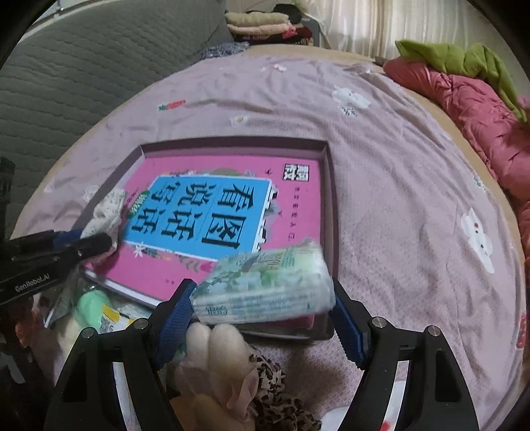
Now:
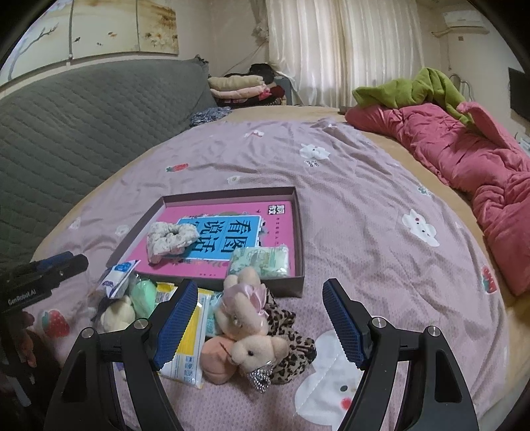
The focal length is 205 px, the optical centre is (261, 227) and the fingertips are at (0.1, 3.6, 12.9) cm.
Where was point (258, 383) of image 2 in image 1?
out of view
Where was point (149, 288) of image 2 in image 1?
[95, 305]
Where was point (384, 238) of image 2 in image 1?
[443, 249]
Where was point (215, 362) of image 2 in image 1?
out of view
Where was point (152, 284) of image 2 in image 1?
[98, 300]
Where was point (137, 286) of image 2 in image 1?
[83, 298]
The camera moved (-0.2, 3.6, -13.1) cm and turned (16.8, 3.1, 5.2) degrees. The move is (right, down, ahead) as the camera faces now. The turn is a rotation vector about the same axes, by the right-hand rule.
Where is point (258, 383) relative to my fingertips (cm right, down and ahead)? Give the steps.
Same point in image 1: out of view, so can't triangulate
Depth ≈ 13.2 cm
Right of the camera ≈ -0.3 cm
Down from the camera ≈ 12.7 cm
Offset = (right, down, depth) - fingertips = (-0.3, 12.7, 13.2) - (0.1, 3.6, 12.9) = (-0.4, 9.1, 0.3) cm
Would the fingertips close on that exact spot? no
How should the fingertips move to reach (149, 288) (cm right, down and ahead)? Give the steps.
Same point in image 1: (95, 305)
Lens distortion: too large to triangulate
Depth ≈ 22.2 cm
Right of the camera ≈ -14.0 cm
Down from the camera ≈ 7.6 cm
Offset = (right, down, depth) - fingertips = (-14.0, 7.6, 22.2) - (0.1, 3.6, 12.9) = (-14.1, 4.0, 9.3) cm
Would the fingertips close on that exact spot? no
